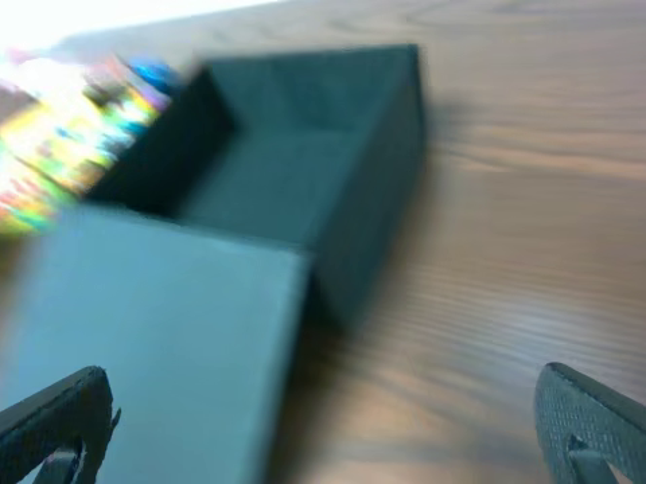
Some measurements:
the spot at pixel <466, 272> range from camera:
259 millimeters
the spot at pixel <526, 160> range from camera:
301 millimeters
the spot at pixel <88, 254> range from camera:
244 millimeters
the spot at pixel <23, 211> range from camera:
420 millimeters
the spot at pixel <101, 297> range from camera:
230 millimeters
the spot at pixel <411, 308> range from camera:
253 millimeters
